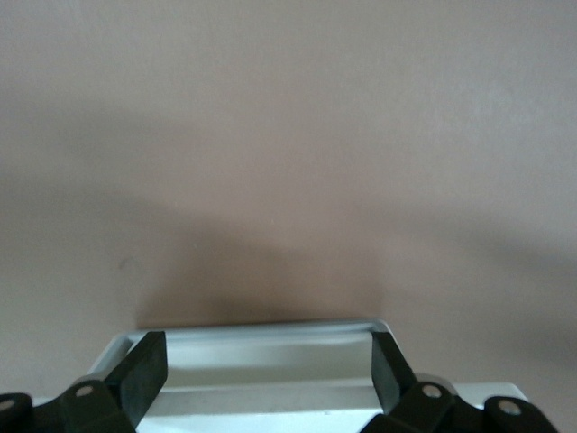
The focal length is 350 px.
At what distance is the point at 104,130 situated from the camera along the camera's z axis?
0.312m

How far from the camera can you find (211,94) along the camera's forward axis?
0.997 ft

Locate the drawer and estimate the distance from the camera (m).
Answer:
(262, 347), 0.359 m

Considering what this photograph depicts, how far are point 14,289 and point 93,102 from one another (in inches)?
8.52

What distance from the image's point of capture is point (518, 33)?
29.1cm

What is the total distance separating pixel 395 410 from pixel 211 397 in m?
0.126

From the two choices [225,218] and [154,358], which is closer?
[154,358]

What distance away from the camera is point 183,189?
12.98 inches

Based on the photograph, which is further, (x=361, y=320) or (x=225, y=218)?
(x=361, y=320)

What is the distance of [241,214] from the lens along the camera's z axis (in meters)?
0.338

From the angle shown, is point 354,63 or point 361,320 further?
point 361,320

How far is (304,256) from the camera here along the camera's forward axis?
352 millimetres

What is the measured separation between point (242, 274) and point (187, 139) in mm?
142

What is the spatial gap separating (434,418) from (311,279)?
0.268 meters

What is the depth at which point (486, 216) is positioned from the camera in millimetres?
340

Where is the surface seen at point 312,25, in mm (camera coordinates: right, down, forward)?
(17, -162, 288)

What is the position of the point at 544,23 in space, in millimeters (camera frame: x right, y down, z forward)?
(211, -164, 289)

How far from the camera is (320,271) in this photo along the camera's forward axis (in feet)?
1.172
